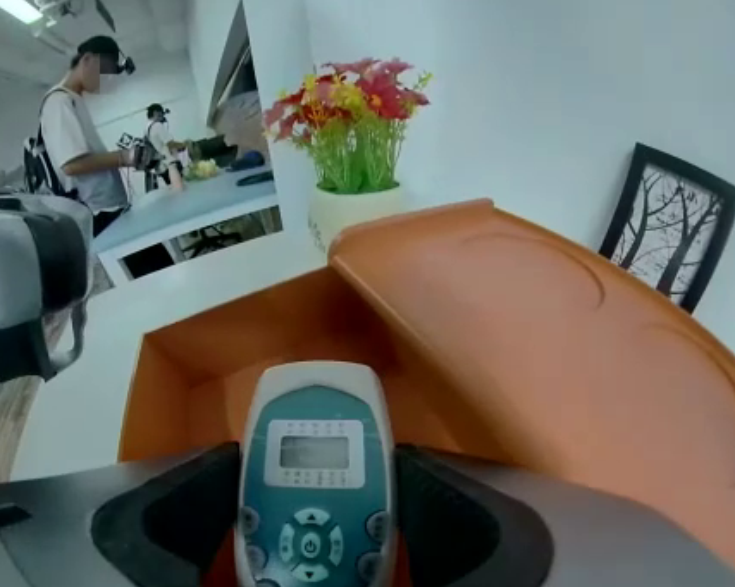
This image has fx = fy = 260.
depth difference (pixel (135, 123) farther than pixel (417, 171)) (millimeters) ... 2494
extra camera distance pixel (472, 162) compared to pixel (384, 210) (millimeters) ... 139
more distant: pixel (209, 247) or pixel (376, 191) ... pixel (209, 247)
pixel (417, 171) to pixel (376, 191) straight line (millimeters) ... 291
